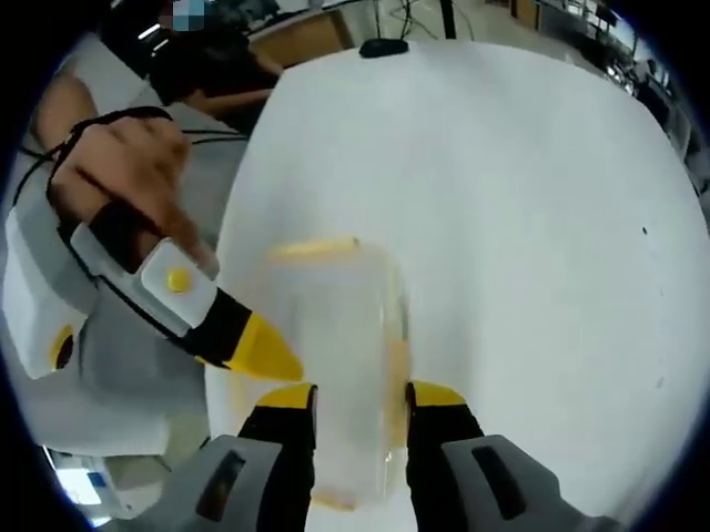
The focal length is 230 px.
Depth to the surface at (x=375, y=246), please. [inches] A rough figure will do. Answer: 8 inches
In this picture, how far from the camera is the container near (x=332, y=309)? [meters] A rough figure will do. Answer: 0.21 meters
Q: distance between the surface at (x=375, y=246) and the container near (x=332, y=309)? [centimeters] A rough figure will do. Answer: 7 centimeters
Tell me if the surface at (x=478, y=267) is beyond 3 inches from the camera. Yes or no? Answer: yes
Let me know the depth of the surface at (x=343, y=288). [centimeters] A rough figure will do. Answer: 21 centimeters
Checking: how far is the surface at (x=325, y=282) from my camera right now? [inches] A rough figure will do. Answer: 9 inches
